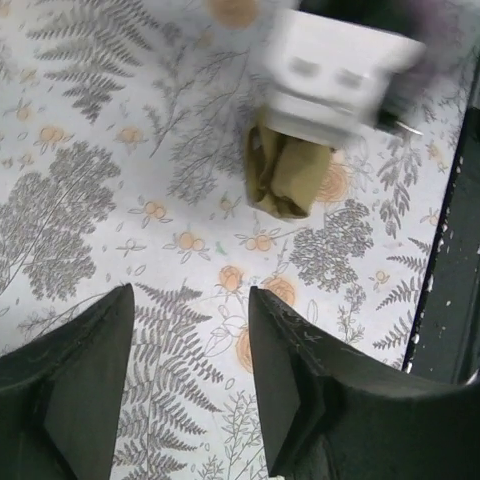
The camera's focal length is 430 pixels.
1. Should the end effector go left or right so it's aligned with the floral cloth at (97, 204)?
left
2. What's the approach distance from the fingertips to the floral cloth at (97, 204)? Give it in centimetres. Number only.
15
